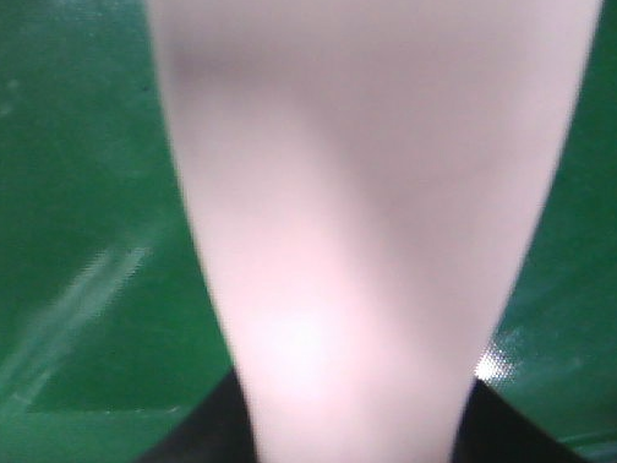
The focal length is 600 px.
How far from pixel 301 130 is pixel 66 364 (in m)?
0.149

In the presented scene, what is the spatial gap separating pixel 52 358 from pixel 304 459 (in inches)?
5.36

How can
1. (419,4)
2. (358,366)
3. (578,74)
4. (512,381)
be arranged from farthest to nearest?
(512,381) → (578,74) → (358,366) → (419,4)

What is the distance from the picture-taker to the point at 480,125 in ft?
0.252

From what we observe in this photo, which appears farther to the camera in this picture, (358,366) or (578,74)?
(578,74)

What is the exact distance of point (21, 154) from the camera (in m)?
0.160

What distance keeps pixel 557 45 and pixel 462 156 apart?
0.081m

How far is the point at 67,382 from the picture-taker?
193 millimetres

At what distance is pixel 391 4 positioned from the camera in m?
0.067

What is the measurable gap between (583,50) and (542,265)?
59 millimetres

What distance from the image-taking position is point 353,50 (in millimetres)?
68

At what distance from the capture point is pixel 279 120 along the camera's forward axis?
7.1 centimetres

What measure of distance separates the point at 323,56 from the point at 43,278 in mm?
133

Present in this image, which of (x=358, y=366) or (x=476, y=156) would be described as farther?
(x=358, y=366)

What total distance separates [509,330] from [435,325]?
106mm

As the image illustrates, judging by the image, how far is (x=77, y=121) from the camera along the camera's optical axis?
15.6 cm

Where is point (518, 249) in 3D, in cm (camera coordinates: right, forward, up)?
(5.8, 16.5, -0.5)

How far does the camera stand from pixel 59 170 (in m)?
0.162

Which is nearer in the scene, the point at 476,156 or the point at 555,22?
the point at 476,156

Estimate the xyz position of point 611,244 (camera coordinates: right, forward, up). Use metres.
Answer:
(0.082, 0.160, -0.003)

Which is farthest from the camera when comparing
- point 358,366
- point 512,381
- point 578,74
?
point 512,381

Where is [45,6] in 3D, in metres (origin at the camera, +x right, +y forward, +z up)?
(-0.061, 0.143, 0.052)

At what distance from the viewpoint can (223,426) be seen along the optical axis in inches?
3.26
